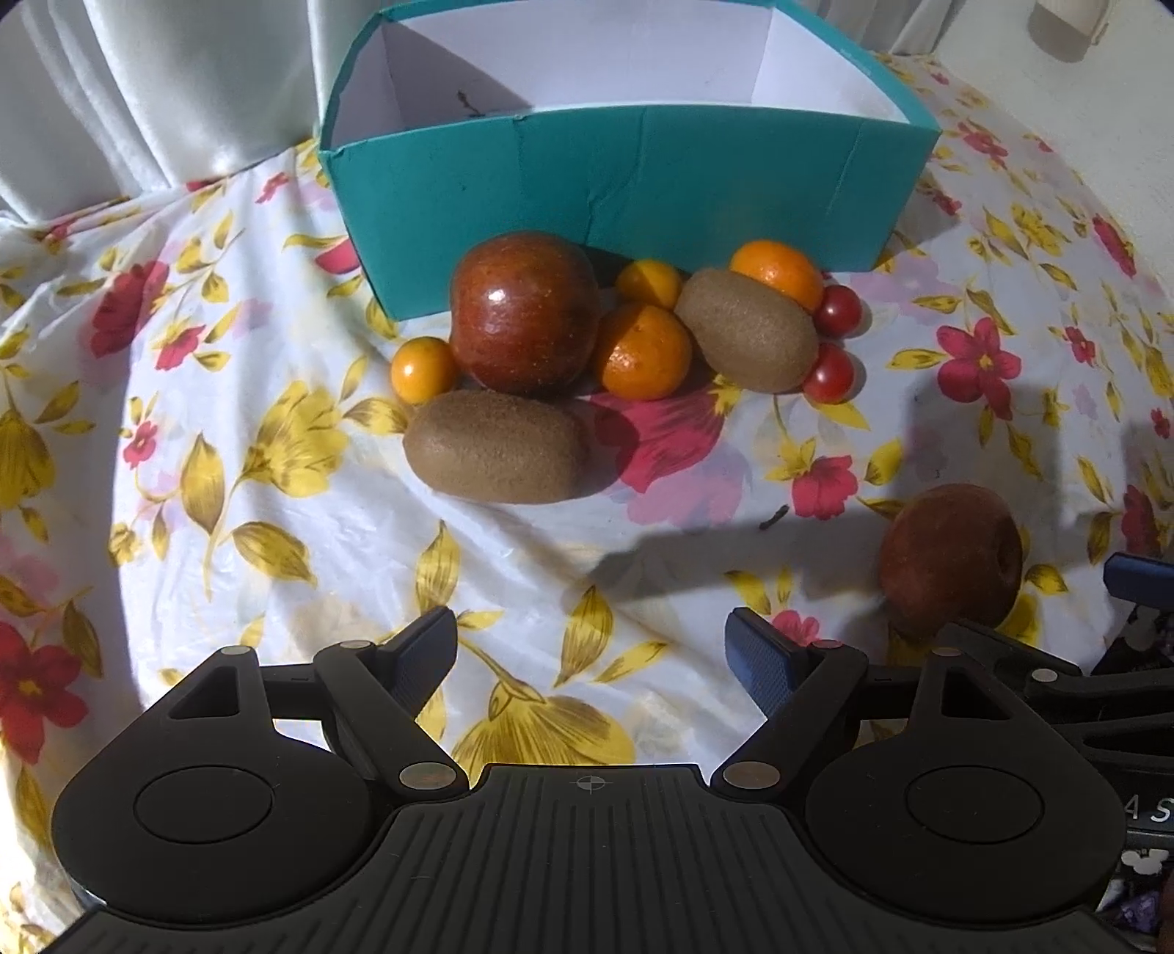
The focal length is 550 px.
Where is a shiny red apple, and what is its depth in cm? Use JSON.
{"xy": [523, 316], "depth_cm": 19.4}
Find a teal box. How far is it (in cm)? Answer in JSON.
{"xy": [624, 184], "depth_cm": 20.9}
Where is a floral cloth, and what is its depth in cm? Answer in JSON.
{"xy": [221, 456], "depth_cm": 23.4}
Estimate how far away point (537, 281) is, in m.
0.19
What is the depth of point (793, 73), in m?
0.29
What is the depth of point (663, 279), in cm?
23.9
